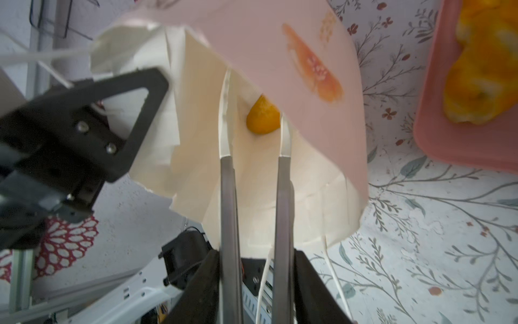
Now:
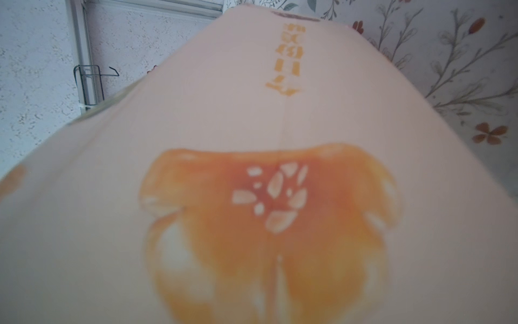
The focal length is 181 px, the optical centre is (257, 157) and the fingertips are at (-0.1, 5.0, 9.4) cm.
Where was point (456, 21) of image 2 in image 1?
[400, 50]
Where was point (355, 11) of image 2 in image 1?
[356, 16]
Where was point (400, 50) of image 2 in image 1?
[370, 54]
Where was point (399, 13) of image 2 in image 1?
[378, 32]
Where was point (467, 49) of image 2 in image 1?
[398, 67]
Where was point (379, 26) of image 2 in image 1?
[365, 34]
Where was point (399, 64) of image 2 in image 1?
[366, 62]
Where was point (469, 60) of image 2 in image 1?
[396, 73]
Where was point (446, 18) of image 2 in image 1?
[396, 47]
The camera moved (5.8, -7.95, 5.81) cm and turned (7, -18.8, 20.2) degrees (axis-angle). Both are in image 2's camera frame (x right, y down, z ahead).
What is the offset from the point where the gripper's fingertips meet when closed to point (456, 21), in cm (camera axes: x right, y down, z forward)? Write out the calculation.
Same point in image 1: (400, 50)
Lens distortion: small
Corrected for the turn = (400, 50) rotated by (-7, 18.8, -20.2) degrees = (446, -16)
Disparity in y = -16 − 21 = -37 px
Pixels from centre = -16 − 157 = -173 px
Depth = (focal length × move down − pixels from centre × move ahead) ÷ disparity = (181 × (-7.95) − (-173) × 5.81) ÷ (-37) = (-1438.95 − (-1005.13)) ÷ (-37) = -433.82 ÷ (-37) = 11.7 cm
Right of the camera ≈ 12.9 cm
Down from the camera ≈ -8.3 cm
From the fingertips = (right, down, depth) − fingertips = (12.9, -8.3, 11.7) − (-0.1, 5.0, 9.4) = (13.0, -13.3, 2.3) cm
Between the fingers? no
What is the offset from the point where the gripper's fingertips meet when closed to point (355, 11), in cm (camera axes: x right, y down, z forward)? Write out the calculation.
Same point in image 1: (356, 16)
Lens distortion: small
Corrected for the turn = (356, 16) rotated by (-7, 18.8, -20.2) degrees = (370, -13)
Disparity in y = -13 − 11 = -24 px
Pixels from centre = -13 − 157 = -170 px
Depth = (focal length × move down − pixels from centre × move ahead) ÷ disparity = (181 × (-7.95) − (-170) × 5.81) ÷ (-24) = (-1438.95 − (-987.7)) ÷ (-24) = -451.25 ÷ (-24) = 18.8 cm
Right of the camera ≈ 10.2 cm
Down from the camera ≈ -14.3 cm
From the fingertips = (right, down, depth) − fingertips = (10.2, -14.3, 18.8) − (-0.1, 5.0, 9.4) = (10.3, -19.3, 9.4) cm
Between the fingers? no
